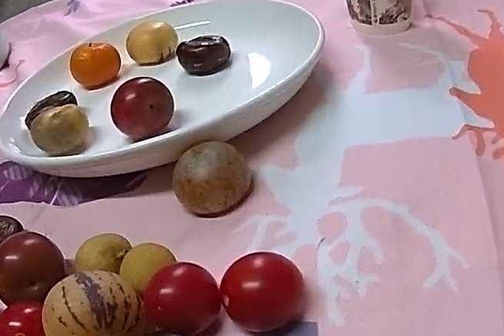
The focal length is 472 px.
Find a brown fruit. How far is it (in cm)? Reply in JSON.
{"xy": [212, 178], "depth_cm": 23.3}
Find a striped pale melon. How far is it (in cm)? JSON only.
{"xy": [92, 310], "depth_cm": 17.2}
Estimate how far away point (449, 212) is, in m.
0.192
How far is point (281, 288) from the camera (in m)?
0.173
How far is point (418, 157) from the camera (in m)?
0.223
